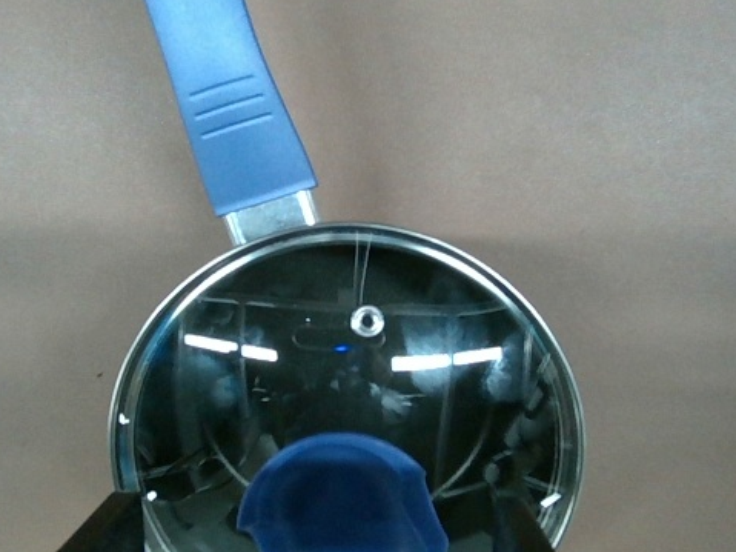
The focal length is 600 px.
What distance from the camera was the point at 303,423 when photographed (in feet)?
0.649

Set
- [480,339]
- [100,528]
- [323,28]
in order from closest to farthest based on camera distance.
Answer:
1. [100,528]
2. [480,339]
3. [323,28]

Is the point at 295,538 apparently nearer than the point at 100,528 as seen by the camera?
No

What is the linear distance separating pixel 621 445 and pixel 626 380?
0.035m

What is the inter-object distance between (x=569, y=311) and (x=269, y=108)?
0.588ft

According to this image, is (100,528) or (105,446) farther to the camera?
(105,446)

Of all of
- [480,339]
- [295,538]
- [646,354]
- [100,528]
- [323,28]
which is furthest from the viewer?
[646,354]

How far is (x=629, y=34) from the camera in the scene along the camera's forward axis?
0.910 ft

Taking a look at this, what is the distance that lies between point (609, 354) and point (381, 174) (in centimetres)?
14.4

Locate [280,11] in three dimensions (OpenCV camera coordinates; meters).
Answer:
(-0.040, -0.119, 0.273)

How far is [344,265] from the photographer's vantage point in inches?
7.93

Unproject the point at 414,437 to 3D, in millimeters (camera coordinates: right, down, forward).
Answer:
(15, 55, 199)

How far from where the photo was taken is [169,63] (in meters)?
0.188

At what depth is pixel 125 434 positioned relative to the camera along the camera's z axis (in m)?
0.211

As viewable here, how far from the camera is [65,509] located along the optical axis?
305mm

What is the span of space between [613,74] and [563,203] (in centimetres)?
6.2

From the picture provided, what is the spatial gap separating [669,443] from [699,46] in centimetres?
19.3

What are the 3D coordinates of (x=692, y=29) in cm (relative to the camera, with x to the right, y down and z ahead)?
(14.7, -11.2, 27.8)

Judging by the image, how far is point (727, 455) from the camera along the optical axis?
1.007 ft

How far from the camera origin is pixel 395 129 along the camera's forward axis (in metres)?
0.281

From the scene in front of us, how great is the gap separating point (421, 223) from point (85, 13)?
0.182 m

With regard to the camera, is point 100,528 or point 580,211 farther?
point 580,211

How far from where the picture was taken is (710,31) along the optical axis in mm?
278
